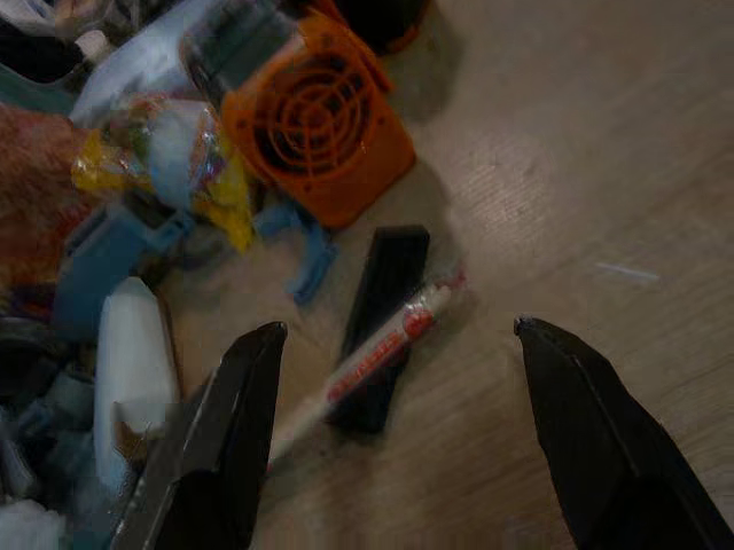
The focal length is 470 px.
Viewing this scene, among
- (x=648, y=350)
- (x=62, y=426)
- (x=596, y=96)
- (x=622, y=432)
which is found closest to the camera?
(x=622, y=432)

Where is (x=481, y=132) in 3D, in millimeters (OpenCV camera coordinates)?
(48, -58, 192)

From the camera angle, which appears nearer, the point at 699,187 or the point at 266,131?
the point at 699,187

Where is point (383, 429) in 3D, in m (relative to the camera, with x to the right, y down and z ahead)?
(0.006, 0.052, 0.150)

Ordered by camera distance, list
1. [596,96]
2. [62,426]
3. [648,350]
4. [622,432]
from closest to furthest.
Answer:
1. [622,432]
2. [648,350]
3. [596,96]
4. [62,426]

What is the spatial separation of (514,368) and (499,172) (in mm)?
78

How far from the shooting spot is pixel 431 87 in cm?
22.4

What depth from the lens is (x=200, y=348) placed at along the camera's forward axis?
0.796 feet

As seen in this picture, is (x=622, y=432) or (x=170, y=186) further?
(x=170, y=186)

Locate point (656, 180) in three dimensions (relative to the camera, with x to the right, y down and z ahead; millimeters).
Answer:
(87, -27, 137)

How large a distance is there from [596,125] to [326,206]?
11.0 cm

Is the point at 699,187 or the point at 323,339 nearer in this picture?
the point at 699,187

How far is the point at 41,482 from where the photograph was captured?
234mm

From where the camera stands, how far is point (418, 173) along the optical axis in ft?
0.67

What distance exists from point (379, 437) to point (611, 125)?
0.13m

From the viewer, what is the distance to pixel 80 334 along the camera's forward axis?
0.28 metres

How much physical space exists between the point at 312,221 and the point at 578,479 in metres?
0.17

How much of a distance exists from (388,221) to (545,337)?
11.7 cm

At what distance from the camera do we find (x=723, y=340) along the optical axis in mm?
110

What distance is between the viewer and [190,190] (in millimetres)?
246

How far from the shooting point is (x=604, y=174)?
0.15m

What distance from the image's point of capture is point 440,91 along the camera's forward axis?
0.717ft

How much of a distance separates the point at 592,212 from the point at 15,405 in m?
0.31
